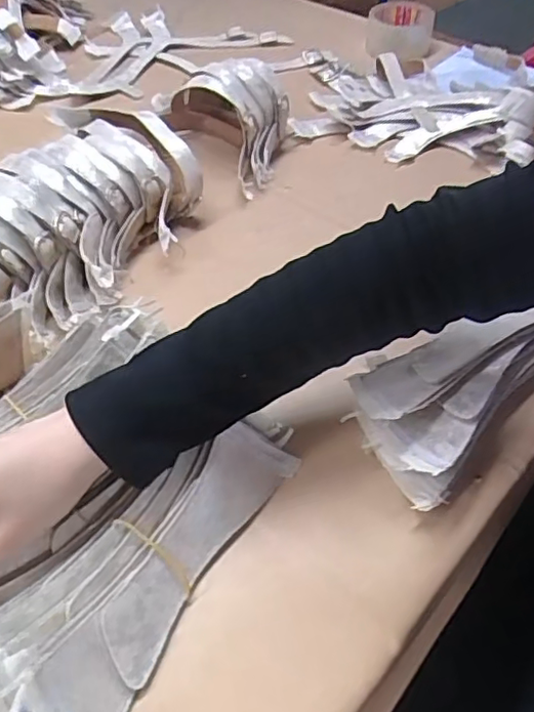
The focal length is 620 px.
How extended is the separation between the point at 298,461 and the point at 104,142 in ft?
1.176

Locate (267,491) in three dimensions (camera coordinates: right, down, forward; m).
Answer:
(0.000, 0.090, 0.415)

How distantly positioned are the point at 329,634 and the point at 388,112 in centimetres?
60.1

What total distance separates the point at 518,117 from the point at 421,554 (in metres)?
0.403

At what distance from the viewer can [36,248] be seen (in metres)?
0.509

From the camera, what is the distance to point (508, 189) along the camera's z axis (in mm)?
351

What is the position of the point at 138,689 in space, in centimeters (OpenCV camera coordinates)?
(-6.9, 17.9, 33.2)

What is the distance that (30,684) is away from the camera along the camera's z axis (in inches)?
11.95

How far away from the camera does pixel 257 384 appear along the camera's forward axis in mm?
378

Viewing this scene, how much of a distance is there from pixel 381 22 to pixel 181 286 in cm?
55.5

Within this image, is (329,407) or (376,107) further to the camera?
(376,107)

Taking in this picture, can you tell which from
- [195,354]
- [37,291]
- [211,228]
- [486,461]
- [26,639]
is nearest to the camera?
[26,639]

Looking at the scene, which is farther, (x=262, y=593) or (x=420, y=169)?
(x=420, y=169)

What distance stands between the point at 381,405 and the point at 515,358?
0.114 m

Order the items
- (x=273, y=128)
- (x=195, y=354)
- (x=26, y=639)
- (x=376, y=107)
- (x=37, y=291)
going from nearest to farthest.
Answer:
(x=26, y=639)
(x=195, y=354)
(x=37, y=291)
(x=273, y=128)
(x=376, y=107)

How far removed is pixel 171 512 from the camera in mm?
370

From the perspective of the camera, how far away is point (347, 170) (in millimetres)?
686

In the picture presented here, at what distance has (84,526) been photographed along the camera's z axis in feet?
1.192

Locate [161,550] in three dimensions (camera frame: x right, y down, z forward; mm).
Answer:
(-61, 113, 360)

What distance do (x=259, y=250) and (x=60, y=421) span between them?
31.7cm

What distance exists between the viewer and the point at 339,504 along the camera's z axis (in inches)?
16.12

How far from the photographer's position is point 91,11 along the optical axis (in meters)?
0.981
